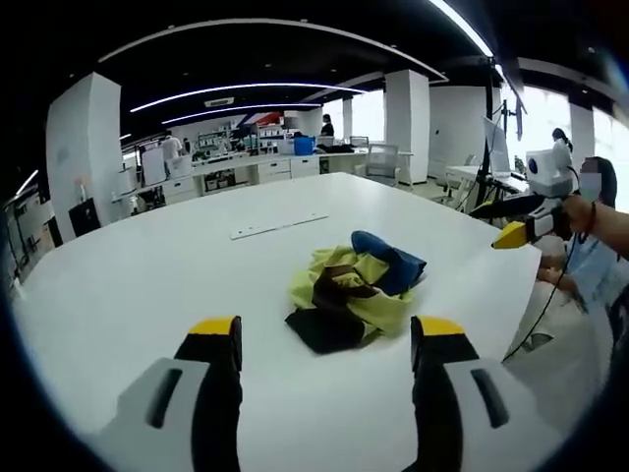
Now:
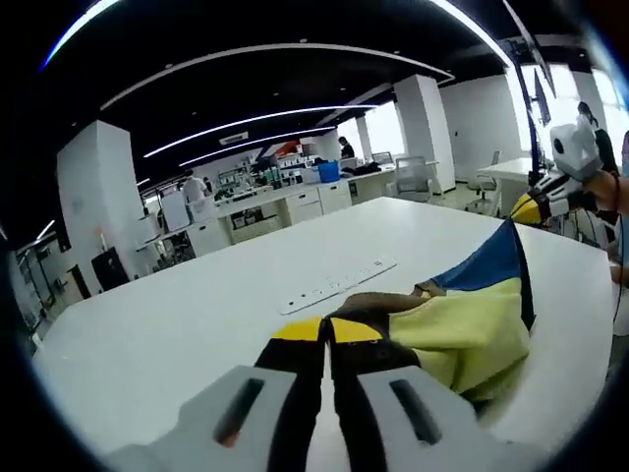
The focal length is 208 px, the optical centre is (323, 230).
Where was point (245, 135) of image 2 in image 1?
[230, 100]
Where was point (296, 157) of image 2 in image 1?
[277, 129]
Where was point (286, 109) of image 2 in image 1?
[275, 81]
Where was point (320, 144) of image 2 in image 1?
[303, 119]
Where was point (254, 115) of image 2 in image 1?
[242, 82]
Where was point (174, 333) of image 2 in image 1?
[148, 253]
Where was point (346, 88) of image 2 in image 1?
[337, 70]
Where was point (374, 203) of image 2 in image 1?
[332, 175]
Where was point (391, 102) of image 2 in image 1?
[380, 91]
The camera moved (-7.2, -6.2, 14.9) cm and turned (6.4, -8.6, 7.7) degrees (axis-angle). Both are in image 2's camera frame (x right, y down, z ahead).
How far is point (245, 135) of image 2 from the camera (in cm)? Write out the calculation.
Match in image 1: (230, 100)
Lens distortion: too large to triangulate
Estimated depth ≈ 533.9 cm
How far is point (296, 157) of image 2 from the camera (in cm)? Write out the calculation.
Match in image 1: (277, 129)
Lens distortion: too large to triangulate
Estimated depth ≈ 542.7 cm
